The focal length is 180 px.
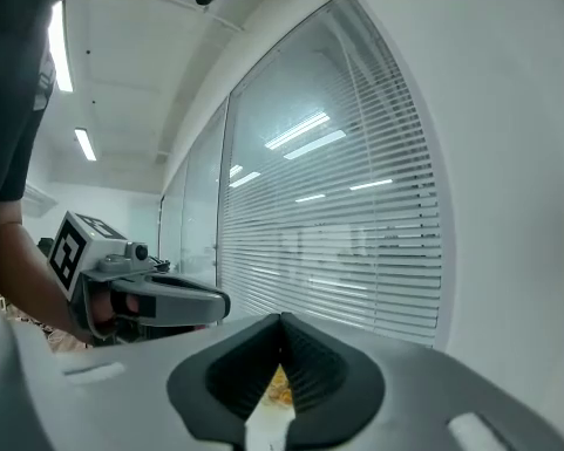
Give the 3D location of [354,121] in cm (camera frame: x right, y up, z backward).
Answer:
(23.9, 34.4, -51.2)

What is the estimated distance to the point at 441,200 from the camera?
33.2cm

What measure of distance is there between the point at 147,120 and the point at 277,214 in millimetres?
3904

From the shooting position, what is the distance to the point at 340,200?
54.0cm

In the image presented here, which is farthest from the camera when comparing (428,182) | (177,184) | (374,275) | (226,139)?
(177,184)

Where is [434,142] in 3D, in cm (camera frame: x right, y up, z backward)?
(37.7, 20.6, -33.6)

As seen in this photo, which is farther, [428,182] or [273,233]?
[273,233]

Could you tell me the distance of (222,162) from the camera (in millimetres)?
1194

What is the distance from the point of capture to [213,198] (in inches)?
49.31

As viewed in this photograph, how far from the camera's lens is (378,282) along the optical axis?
1.440ft

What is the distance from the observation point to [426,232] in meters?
0.361

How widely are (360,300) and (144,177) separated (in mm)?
6125

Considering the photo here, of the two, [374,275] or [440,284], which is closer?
[440,284]

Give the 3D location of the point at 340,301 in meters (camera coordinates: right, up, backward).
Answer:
(0.182, -0.237, -0.514)

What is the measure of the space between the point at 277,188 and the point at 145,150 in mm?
4941

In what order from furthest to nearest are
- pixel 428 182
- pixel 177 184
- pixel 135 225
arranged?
pixel 135 225, pixel 177 184, pixel 428 182

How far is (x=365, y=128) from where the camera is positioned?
485 mm

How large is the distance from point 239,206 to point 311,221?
20.06 inches

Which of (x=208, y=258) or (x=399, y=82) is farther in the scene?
(x=208, y=258)

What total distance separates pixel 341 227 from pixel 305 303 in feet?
1.003

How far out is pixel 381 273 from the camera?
435mm

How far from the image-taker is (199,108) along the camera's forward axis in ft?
6.582

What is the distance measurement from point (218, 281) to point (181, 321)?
108.2 cm
